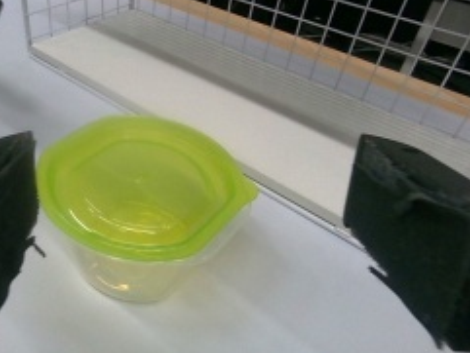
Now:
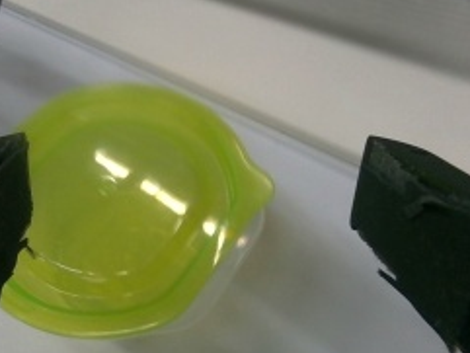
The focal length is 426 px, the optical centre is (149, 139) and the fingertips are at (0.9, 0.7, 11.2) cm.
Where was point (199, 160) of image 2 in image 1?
[202, 175]
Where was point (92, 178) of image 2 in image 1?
[118, 180]
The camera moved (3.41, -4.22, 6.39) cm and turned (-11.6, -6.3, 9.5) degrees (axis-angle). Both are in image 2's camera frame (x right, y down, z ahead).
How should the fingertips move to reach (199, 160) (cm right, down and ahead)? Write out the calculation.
Match in image 1: (202, 175)
Lens distortion: small
With the camera's turn undone = (202, 175) rotated by (11.6, 6.3, -9.5) degrees = (249, 75)
Disparity in y = 75 − 160 = -85 px
Pixels from centre = 75 − 139 = -64 px
Depth = (focal length × move down − pixels from centre × move ahead) / disparity = (426 × (-4.22) − (-64) × 6.39) / (-85) = (-1797.72 − (-408.96)) / (-85) = -1388.76 / (-85) = 16.3 cm
Right of the camera = (x − centre x) × depth / focal length = (199 − 149) × 16.3 / 426 = 1.9 cm
Down from the camera = (y − centre y) × depth / focal length = (160 − 139) × 16.3 / 426 = 0.8 cm
From the fingertips = (right, down, depth) − fingertips = (1.9, 0.8, 16.3) − (0.9, 0.7, 11.2) = (1.0, 0.1, 5.1) cm
Between the fingers? no
